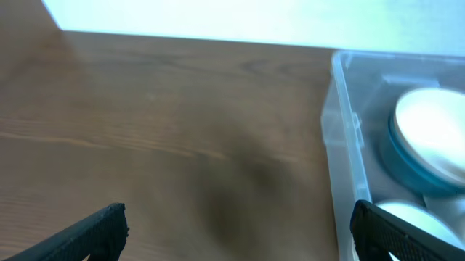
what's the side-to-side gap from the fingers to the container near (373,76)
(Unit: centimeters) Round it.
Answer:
24 cm right or so.
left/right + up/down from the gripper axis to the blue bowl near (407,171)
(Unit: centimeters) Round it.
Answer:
You'd move 25 cm right and 13 cm down.
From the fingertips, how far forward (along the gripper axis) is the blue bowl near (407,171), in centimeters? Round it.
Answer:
Still 21 cm.
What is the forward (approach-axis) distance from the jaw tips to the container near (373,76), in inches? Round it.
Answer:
It's 13 in.
